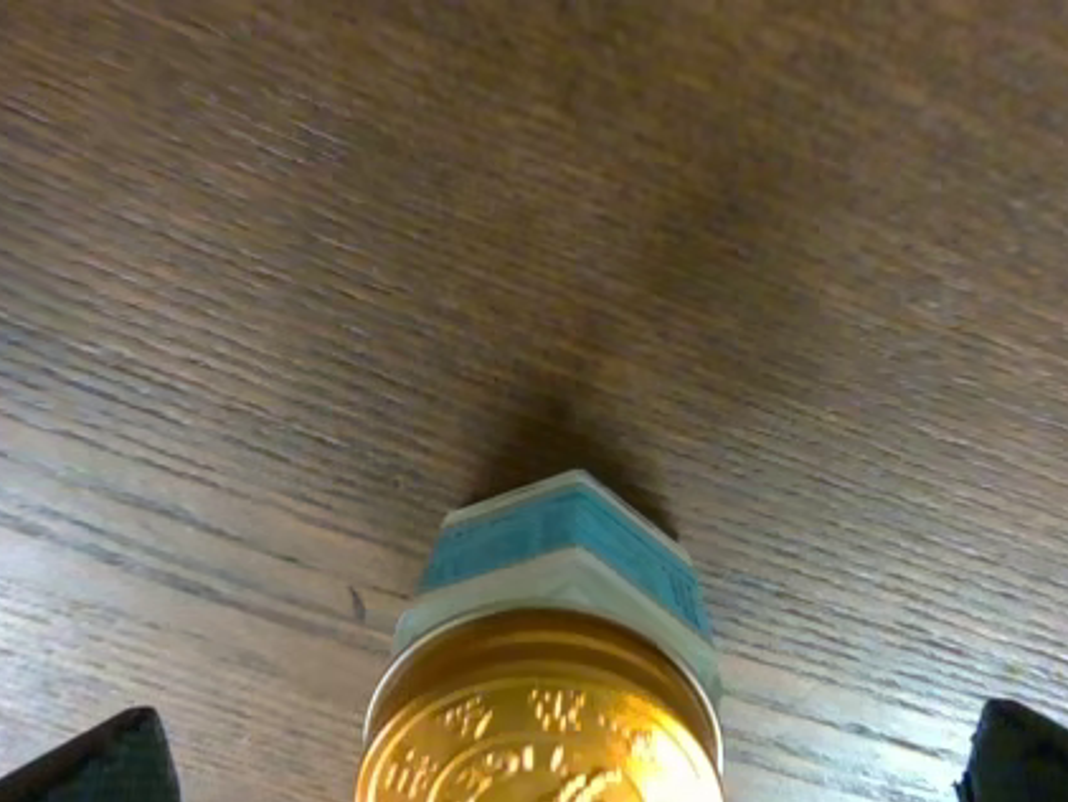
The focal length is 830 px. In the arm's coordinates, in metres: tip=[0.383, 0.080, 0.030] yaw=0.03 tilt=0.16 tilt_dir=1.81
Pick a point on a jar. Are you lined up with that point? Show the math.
Jar: at (541, 760)
Going straight down, the gripper lands at: (570, 749)
Offset right in the picture: about -0.002 m
Offset up in the picture: about 0.007 m
Picture right, in the arm's axes = (cos(yaw), sin(yaw)) = (cos(0.03), sin(0.03)) = (1.000, 0.030)
Picture up, in the arm's axes = (-sin(yaw), cos(yaw)) = (-0.030, 1.000)
Move = offset right * picture right + offset up * picture up = -0.002 * (1.000, 0.030) + 0.007 * (-0.030, 1.000) = (-0.002, 0.007) m
Target = tip + move = (0.383, 0.080) + (-0.002, 0.007) = (0.381, 0.087) m
Length of the move = sqrt((-0.002)^2 + 0.007^2) = 0.007 m
Lined up (within 0.02 m)? 0.007 < 0.02, so yes
